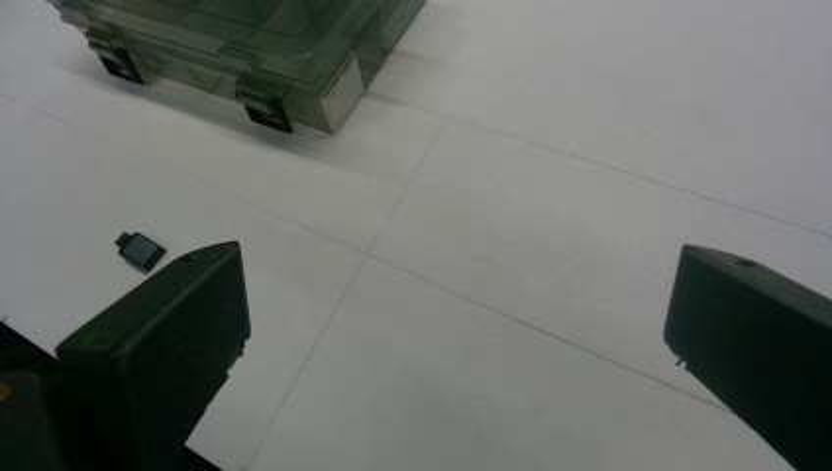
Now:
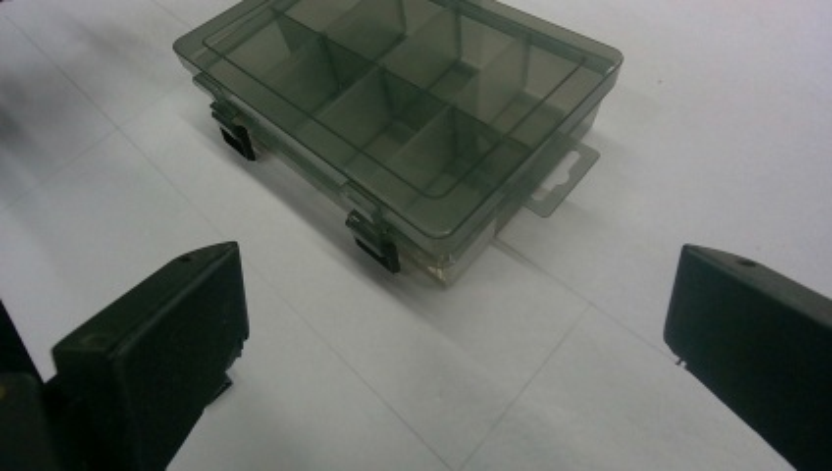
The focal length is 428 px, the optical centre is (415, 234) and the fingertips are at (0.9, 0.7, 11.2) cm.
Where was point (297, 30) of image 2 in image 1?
out of view
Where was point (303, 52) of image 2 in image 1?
out of view
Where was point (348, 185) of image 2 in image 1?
[226, 47]
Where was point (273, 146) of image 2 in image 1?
[159, 68]
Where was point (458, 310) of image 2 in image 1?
[347, 148]
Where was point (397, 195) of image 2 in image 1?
[270, 42]
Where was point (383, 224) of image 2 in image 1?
[263, 75]
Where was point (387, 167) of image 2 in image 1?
[266, 28]
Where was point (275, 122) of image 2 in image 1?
[158, 18]
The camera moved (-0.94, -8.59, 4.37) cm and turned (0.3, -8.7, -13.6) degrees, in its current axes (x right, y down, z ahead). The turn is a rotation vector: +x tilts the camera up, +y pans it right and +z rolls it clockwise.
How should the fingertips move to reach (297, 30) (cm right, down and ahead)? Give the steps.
Same point in image 1: out of view, so can't triangulate
Depth: about 25.6 cm
Right of the camera = (x - centre x) * depth / focal length = (297 - 415) * 25.6 / 428 = -7.1 cm
Down from the camera = (y - centre y) * depth / focal length = (30 - 234) * 25.6 / 428 = -12.2 cm
From the fingertips = (right, down, depth) - fingertips = (-7.1, -12.2, 25.6) - (0.9, 0.7, 11.2) = (-8.0, -12.9, 14.4) cm
Between the fingers? no
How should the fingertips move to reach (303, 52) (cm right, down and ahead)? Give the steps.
Same point in image 1: out of view, so can't triangulate
Depth: about 24.0 cm
Right of the camera = (x - centre x) * depth / focal length = (303 - 415) * 24.0 / 428 = -6.3 cm
Down from the camera = (y - centre y) * depth / focal length = (52 - 234) * 24.0 / 428 = -10.2 cm
From the fingertips = (right, down, depth) - fingertips = (-6.3, -10.2, 24.0) - (0.9, 0.7, 11.2) = (-7.2, -10.9, 12.8) cm
Between the fingers? no
